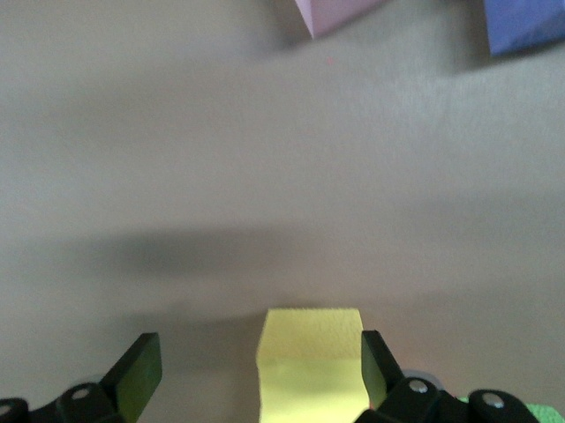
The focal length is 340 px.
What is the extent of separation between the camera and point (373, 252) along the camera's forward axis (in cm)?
21.9

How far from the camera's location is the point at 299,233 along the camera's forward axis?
0.221 meters

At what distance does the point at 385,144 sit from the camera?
0.211 meters

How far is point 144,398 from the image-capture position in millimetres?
131

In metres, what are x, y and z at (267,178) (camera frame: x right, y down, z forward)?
(-0.010, -0.022, 0.219)

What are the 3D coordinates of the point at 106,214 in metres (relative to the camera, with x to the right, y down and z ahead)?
(-0.124, 0.001, 0.236)

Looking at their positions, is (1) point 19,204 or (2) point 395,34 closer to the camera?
(2) point 395,34

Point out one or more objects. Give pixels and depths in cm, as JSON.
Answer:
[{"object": "yellow block", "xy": [310, 366], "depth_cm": 17.0}]

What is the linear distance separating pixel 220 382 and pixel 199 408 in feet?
0.091

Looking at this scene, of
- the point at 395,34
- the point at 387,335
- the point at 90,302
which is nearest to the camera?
the point at 395,34

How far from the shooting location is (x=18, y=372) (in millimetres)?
262

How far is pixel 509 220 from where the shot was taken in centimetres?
21.0

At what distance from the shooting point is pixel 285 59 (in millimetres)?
209

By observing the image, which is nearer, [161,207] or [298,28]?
[298,28]

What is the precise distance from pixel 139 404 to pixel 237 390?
5.21 inches

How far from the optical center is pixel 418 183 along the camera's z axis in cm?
21.2

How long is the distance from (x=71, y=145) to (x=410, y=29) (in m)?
0.231

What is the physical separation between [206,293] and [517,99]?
0.230m
